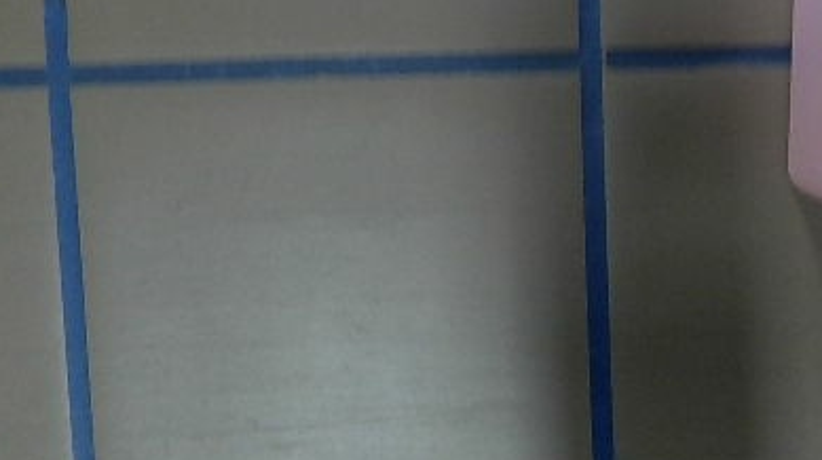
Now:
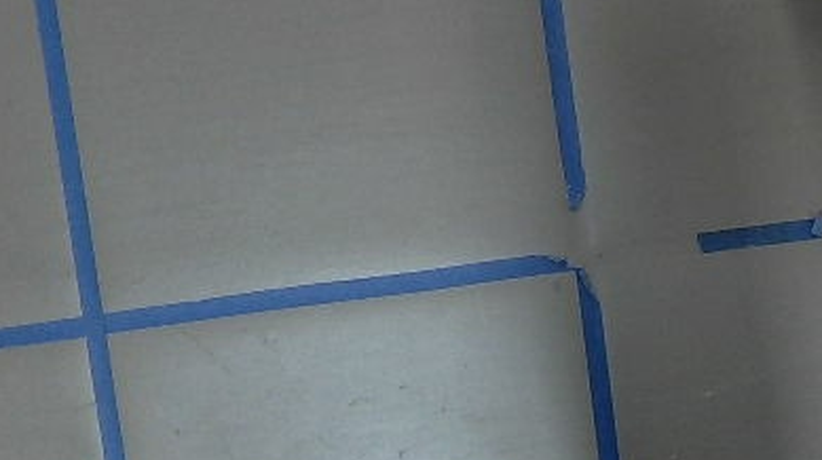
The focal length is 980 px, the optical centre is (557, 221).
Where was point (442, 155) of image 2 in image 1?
[472, 449]
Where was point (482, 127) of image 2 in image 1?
[516, 425]
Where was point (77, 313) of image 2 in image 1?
out of view
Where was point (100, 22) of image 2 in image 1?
[130, 285]
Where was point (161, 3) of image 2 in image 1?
[195, 271]
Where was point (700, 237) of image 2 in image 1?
out of view
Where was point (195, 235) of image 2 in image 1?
out of view
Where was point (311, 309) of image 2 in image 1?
out of view
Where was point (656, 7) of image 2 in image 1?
[706, 320]
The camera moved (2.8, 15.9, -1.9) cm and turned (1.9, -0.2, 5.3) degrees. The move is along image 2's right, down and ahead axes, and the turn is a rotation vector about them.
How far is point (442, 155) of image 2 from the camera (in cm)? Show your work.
In image 1: (472, 449)
Lens distortion: small
Without the rotation = (472, 449) rotated by (-1.9, 0.2, -5.3) degrees = (498, 490)
Parallax in y = 490 − 155 = 335 px
Pixels from centre = 490 − 221 = 269 px
Depth = (focal length × move down − pixels from centre × move ahead) ÷ parallax = (980 × 15.9 − 269 × (-1.9)) ÷ 335 = (15582 − (-511.1)) ÷ 335 = 16093.1 ÷ 335 = 48.0 cm
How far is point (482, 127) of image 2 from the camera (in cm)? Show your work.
In image 1: (516, 425)
Lens distortion: small
Without the rotation = (516, 425) rotated by (-1.9, 0.2, -5.3) degrees = (540, 462)
Parallax in y = 462 − 127 = 335 px
Pixels from centre = 462 − 221 = 241 px
Depth = (focal length × move down − pixels from centre × move ahead) ÷ parallax = (980 × 15.9 − 241 × (-1.9)) ÷ 335 = (15582 − (-457.9)) ÷ 335 = 16039.9 ÷ 335 = 47.9 cm
